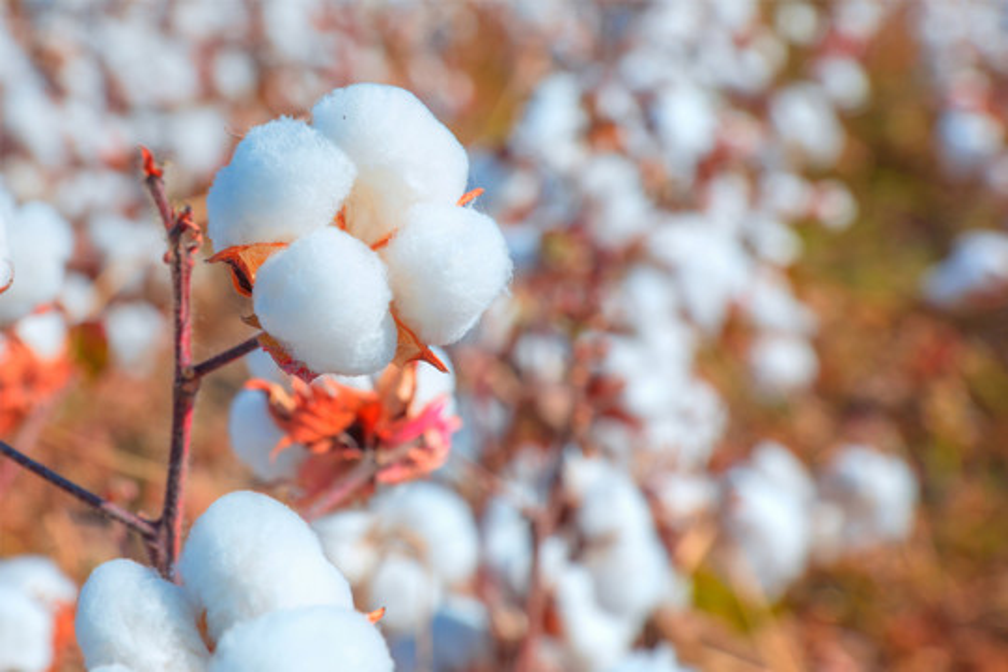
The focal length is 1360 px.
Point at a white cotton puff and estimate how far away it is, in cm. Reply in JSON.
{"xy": [256, 562], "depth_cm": 28.4}
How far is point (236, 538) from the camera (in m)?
0.29
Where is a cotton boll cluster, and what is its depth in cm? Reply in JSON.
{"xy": [372, 238], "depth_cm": 30.8}
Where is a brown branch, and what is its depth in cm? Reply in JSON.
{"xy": [224, 357], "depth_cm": 31.0}
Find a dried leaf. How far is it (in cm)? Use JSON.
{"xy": [247, 262], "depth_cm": 30.1}
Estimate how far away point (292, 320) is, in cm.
28.8
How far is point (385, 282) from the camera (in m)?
0.30
